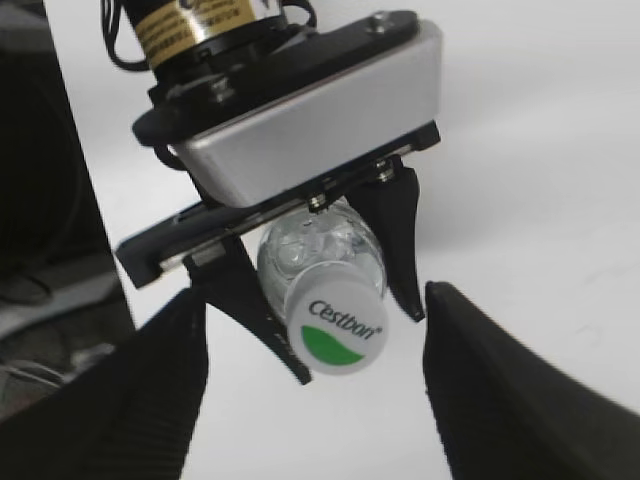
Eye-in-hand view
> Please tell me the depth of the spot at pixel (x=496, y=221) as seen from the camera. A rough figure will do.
33 cm
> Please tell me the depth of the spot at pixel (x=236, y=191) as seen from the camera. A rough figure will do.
12 cm
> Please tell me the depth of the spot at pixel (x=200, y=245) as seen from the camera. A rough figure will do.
20 cm
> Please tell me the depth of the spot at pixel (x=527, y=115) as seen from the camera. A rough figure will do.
32 cm
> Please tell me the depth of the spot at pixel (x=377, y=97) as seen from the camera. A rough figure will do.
12 cm
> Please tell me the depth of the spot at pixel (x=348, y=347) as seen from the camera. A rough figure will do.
15 cm
